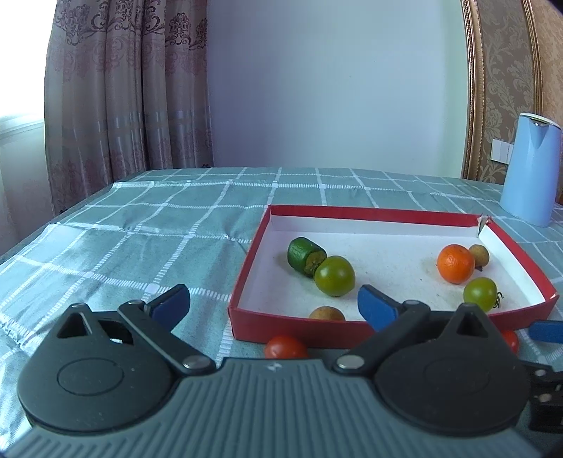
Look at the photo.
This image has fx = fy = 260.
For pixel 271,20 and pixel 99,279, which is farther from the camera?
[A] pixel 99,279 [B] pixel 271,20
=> [B] pixel 271,20
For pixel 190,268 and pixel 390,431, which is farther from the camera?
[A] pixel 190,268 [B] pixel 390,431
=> [A] pixel 190,268
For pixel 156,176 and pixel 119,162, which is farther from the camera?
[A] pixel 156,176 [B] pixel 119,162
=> [B] pixel 119,162
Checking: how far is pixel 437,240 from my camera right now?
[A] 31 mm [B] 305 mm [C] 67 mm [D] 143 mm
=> [B] 305 mm
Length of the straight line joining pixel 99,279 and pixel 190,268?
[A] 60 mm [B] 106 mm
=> [B] 106 mm
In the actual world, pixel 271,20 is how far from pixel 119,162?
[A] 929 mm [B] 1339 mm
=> [A] 929 mm
